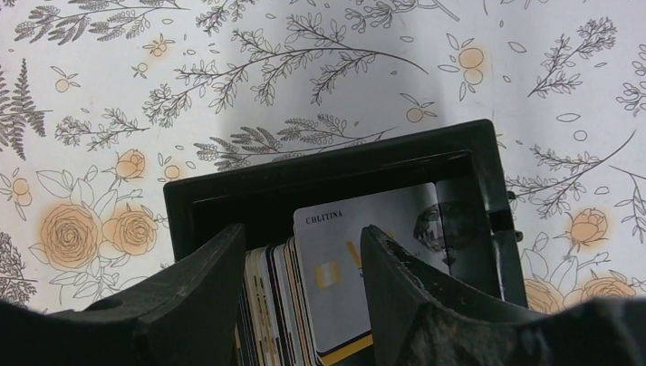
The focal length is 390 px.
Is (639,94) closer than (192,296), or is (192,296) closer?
(192,296)

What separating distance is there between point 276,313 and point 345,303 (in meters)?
0.028

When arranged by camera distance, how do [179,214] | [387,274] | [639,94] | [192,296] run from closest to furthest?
[192,296] → [387,274] → [179,214] → [639,94]

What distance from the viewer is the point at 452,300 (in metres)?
0.080

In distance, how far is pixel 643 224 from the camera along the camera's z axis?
8.09 inches

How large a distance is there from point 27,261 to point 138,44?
0.146 metres

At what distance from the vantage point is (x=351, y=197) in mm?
158

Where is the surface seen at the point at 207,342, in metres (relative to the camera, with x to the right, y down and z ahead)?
(-0.027, 0.038, 0.091)

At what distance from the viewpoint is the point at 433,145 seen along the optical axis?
13.8cm

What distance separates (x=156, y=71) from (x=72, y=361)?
8.19 inches

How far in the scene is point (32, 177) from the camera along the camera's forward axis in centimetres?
22.6

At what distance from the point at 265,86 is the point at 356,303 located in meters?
0.128

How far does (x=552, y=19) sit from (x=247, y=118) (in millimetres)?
169

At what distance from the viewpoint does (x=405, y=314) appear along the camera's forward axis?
8.4cm

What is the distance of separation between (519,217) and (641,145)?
0.071 m

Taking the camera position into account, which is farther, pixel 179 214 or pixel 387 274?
pixel 179 214

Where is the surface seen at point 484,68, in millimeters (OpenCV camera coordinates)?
(85, -61, 211)

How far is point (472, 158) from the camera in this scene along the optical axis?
0.448 feet

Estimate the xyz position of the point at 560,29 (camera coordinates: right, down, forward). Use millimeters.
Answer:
(124, -80, 209)

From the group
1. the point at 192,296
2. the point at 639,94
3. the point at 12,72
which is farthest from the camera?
the point at 12,72

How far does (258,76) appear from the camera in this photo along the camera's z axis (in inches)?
8.58

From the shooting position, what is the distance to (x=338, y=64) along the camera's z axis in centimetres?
21.5
